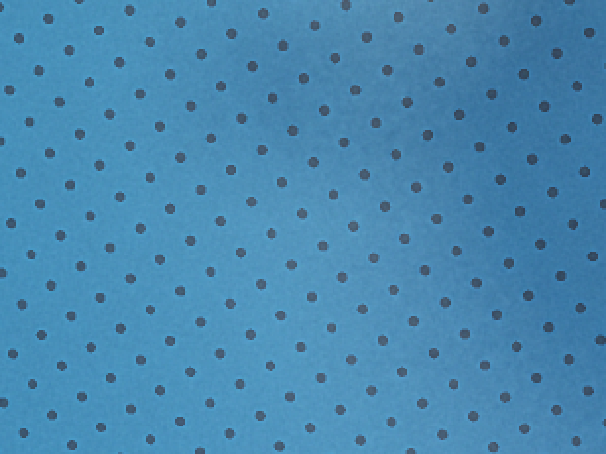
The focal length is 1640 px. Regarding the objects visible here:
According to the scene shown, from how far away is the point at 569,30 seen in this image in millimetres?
483

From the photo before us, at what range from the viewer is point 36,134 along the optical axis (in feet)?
1.716

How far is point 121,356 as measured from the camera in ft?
1.725

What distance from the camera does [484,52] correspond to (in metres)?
0.489
